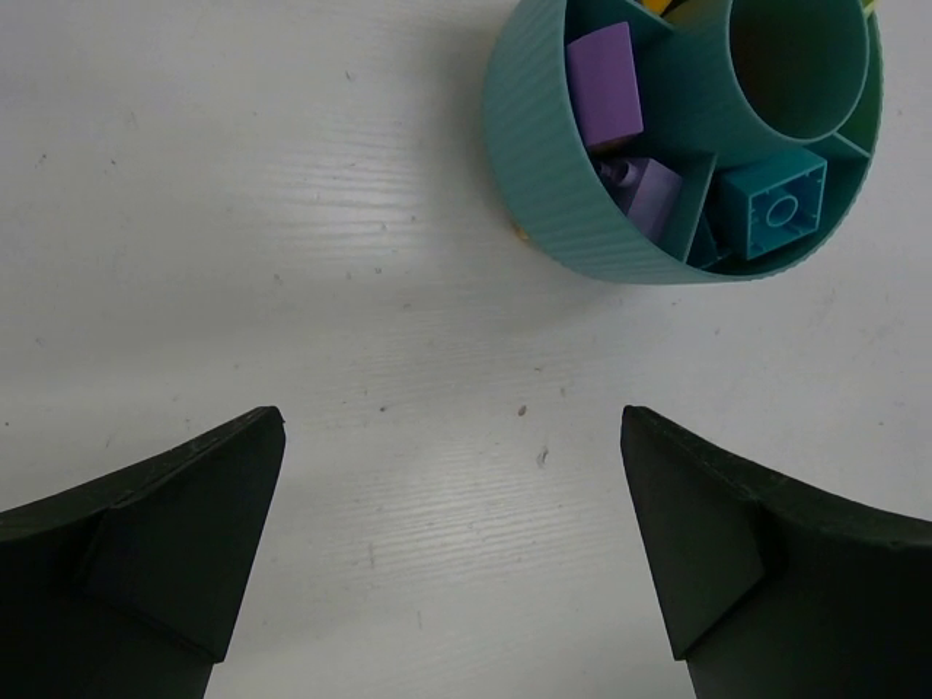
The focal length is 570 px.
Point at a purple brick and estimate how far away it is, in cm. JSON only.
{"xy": [600, 58], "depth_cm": 17.1}
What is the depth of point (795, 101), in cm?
21.0
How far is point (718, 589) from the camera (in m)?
0.093
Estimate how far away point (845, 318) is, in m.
0.363
